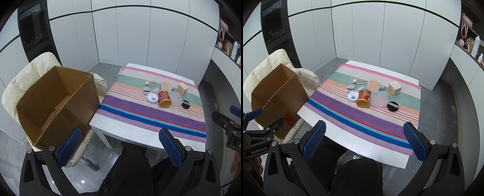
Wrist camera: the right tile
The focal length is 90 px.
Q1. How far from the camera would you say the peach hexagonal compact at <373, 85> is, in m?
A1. Depth: 0.463 meters.

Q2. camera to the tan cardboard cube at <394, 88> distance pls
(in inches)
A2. About 16.7 inches.

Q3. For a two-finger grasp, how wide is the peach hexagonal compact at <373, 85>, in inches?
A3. It's about 2.5 inches across.

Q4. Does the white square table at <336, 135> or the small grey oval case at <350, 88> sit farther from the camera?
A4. The small grey oval case is further away.

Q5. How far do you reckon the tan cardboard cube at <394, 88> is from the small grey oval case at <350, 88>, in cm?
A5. I'd say 21.9 centimeters.

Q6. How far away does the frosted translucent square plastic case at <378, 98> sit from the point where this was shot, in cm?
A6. Close to 41.6 centimeters.

